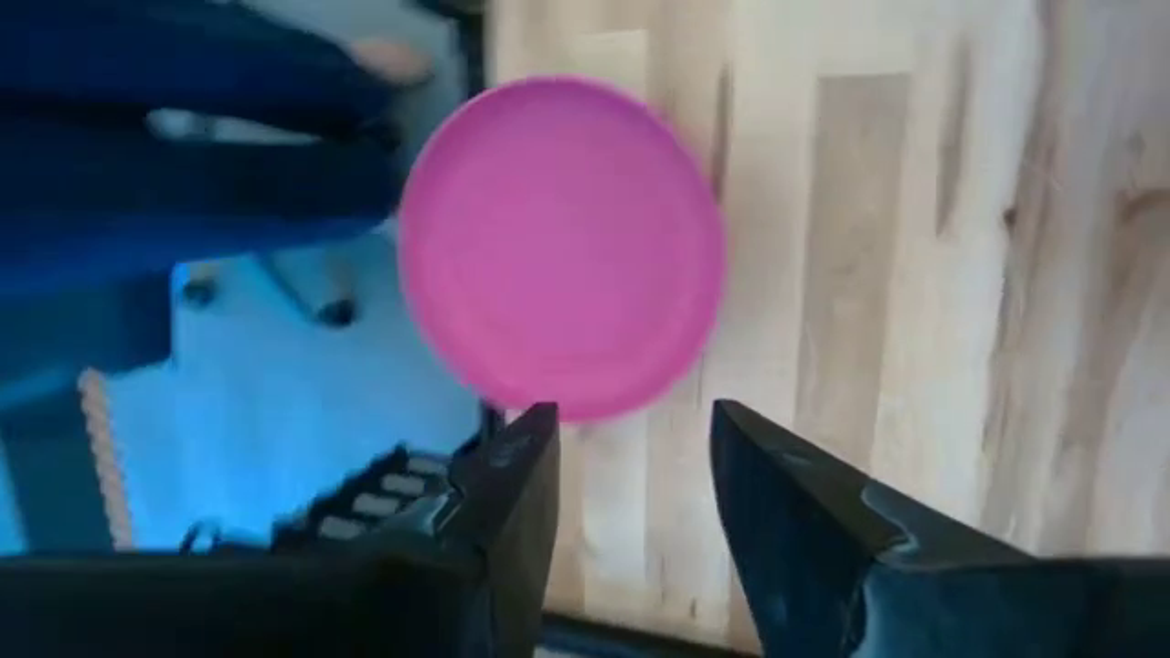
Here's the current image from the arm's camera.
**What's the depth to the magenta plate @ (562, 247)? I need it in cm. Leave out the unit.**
35.6

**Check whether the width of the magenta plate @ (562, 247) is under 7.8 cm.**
no

